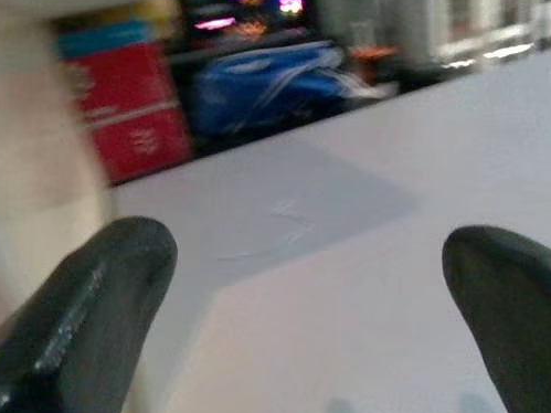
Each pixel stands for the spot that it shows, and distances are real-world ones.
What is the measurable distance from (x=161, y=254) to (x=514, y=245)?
0.068 m

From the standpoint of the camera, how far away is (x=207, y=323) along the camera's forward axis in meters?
0.361

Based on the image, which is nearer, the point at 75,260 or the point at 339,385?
the point at 75,260

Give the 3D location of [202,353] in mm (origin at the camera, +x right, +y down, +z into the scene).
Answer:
(-53, 108, 330)

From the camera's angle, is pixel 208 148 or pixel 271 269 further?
pixel 208 148

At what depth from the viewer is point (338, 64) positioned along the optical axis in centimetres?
105.9

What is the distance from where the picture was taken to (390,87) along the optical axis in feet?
3.041

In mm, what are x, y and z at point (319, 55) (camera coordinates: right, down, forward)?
(89, -303, 898)

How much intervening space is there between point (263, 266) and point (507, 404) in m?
0.336

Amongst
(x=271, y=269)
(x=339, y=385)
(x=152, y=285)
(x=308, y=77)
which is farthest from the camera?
(x=308, y=77)

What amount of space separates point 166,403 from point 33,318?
264 mm

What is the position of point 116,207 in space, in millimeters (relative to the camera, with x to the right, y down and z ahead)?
(-238, 1, 670)

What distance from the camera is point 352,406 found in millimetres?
258

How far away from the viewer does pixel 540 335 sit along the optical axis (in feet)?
0.235

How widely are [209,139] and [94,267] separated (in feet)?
2.826

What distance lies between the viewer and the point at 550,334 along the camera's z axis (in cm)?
6.9

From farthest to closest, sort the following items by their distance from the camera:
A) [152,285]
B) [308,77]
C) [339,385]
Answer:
[308,77] → [339,385] → [152,285]

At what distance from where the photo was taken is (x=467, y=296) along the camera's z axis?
96 mm

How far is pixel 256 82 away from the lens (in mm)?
863

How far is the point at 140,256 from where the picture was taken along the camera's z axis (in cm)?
8.5

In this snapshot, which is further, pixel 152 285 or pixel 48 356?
pixel 152 285

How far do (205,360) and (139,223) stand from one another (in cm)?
25.8
